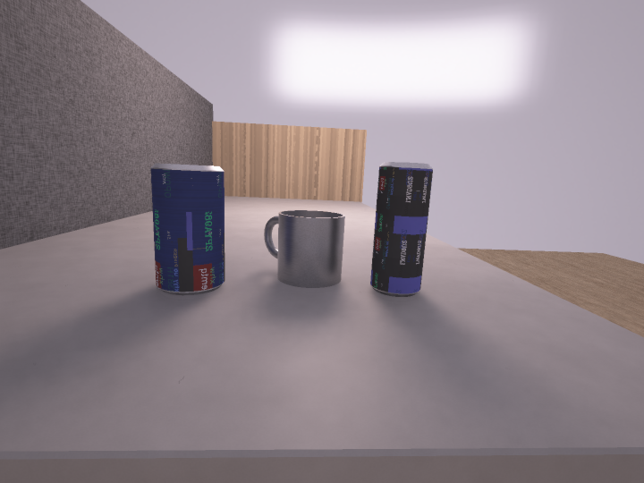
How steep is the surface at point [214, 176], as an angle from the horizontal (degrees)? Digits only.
90
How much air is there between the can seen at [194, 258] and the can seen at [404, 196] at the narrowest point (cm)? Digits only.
15.5
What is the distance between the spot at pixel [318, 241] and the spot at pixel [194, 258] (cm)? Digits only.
12.2
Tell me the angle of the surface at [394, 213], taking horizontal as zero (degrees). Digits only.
90
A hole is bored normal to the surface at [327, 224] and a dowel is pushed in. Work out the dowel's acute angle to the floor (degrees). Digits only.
0
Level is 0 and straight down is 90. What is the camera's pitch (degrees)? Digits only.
11
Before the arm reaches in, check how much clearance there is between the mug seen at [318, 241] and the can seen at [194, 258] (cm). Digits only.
5.8
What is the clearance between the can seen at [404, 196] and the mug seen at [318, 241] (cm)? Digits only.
3.5
